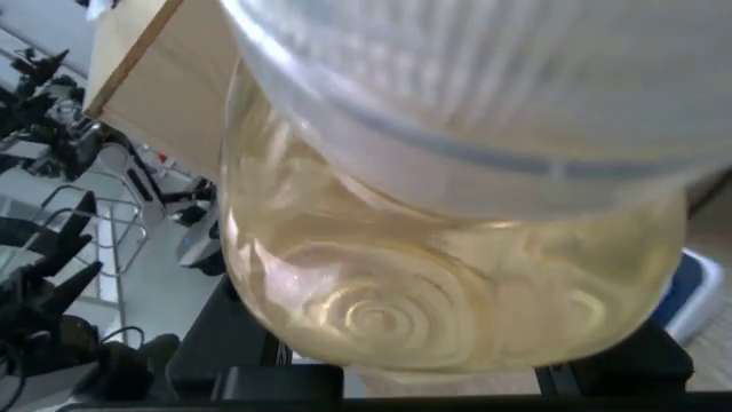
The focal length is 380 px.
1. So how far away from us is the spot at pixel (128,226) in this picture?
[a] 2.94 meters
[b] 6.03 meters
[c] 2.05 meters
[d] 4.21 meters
a
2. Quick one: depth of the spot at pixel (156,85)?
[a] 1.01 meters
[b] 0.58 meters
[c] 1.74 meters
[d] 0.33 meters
b
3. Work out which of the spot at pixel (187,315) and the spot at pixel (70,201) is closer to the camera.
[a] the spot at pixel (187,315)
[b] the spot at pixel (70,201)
a
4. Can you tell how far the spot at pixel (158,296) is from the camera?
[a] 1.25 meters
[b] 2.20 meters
b
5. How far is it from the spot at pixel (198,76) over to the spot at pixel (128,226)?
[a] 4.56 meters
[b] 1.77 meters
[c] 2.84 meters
c
